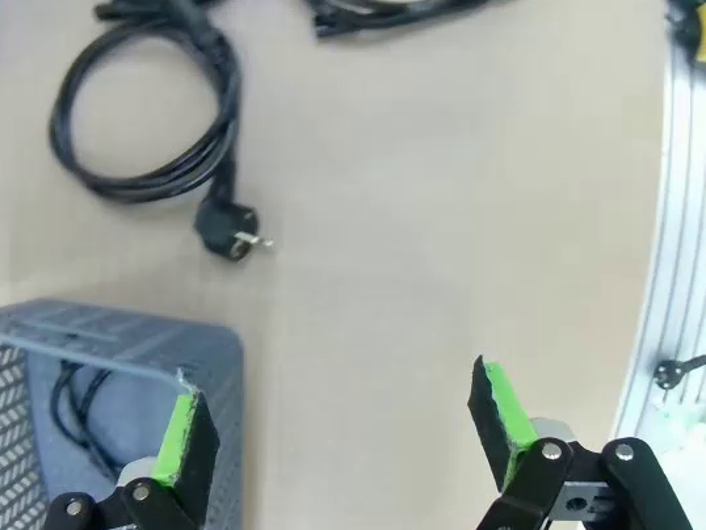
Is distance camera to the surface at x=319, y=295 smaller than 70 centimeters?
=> Yes.
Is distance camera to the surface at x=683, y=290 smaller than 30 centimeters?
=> No.
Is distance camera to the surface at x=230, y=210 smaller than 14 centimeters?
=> No.
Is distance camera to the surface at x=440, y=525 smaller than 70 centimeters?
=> Yes.
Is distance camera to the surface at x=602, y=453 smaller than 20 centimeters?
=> Yes.
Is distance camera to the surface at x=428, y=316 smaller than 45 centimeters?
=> Yes.
